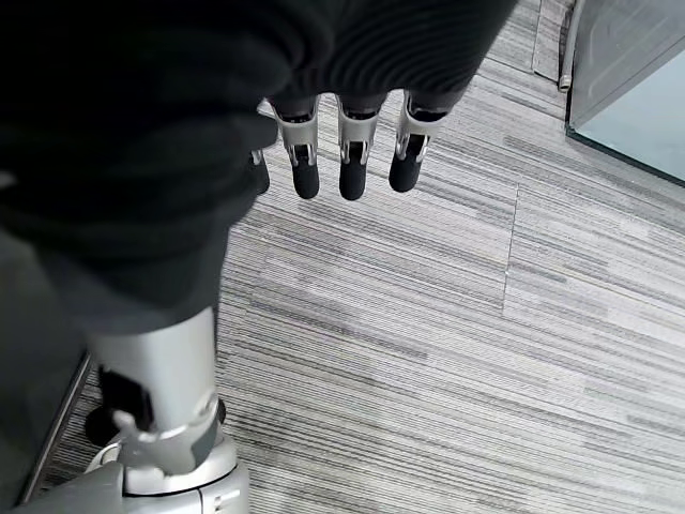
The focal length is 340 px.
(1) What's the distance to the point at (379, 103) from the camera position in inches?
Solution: 5.3
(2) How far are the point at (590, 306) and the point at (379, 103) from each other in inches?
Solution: 29.3
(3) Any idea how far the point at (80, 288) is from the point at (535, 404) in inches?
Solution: 28.1
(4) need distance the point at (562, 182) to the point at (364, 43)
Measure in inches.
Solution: 33.5
